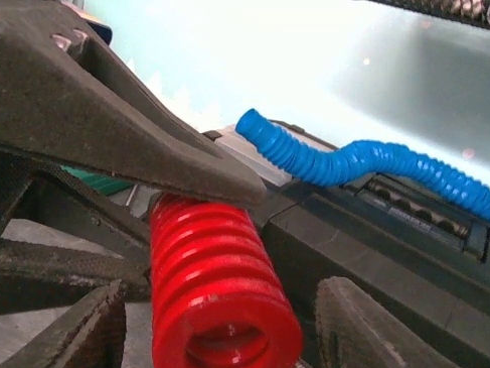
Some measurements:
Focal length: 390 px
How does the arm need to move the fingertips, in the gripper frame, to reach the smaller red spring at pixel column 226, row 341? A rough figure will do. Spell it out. right: four millimetres / down: one millimetre / back: ten millimetres
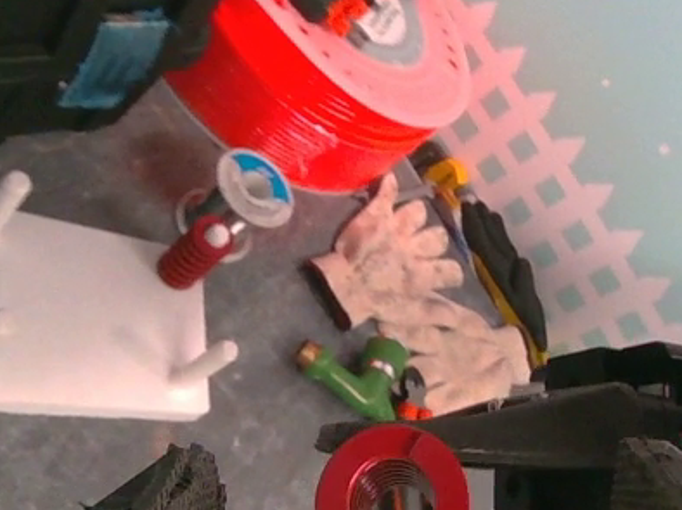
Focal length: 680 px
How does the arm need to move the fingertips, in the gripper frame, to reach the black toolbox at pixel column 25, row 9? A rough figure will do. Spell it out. left: one hundred ninety millimetres / up: forty-eight millimetres / forward: two hundred sixty-two millimetres
